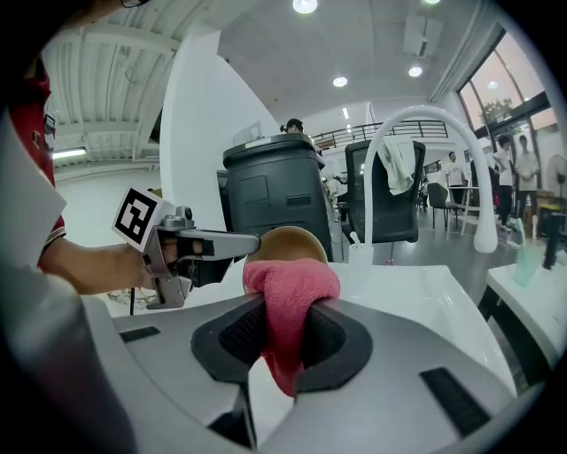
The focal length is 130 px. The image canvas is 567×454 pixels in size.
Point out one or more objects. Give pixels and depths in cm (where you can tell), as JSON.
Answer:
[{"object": "curved white faucet", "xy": [423, 112]}, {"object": "cloth", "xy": [288, 292], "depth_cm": 8.0}, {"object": "bowl", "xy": [288, 238], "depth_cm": 19.2}]

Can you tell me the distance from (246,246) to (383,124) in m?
0.281

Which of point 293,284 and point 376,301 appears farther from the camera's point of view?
point 376,301

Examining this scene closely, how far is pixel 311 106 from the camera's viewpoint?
4.072 m

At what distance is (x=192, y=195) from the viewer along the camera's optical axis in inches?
20.93

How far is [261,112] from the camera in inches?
96.33

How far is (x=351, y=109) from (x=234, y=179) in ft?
19.757

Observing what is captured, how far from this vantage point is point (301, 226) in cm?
66.2

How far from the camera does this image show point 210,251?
5.73 inches

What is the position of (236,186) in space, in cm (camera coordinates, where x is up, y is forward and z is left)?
(21.0, 68.4, 26.9)

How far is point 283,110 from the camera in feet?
14.213

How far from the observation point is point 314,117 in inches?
171.71

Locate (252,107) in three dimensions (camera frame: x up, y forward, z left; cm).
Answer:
(240.3, 216.7, 68.8)

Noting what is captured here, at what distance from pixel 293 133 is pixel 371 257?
0.588 m

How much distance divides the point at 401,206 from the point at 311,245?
2.795 ft

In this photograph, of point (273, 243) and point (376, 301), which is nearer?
point (273, 243)

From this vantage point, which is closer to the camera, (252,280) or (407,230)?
(252,280)

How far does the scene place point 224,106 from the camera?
1.609 m
